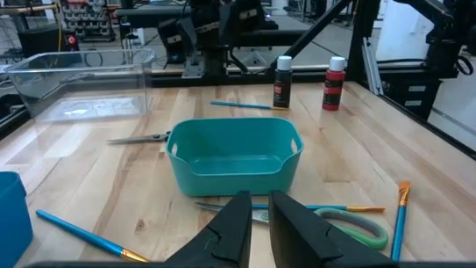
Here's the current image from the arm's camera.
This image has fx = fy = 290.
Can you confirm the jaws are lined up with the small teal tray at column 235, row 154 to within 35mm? No.
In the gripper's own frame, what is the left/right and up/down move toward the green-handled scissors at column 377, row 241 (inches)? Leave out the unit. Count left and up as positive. -4.9, -4.6
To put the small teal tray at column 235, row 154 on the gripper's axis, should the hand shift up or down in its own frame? down
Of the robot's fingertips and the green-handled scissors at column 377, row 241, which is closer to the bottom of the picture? The green-handled scissors at column 377, row 241.
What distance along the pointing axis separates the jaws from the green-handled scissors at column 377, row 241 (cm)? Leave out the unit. 12.8
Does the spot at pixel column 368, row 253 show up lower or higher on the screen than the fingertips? Lower.
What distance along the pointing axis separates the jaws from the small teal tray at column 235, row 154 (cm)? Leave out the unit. 27.8
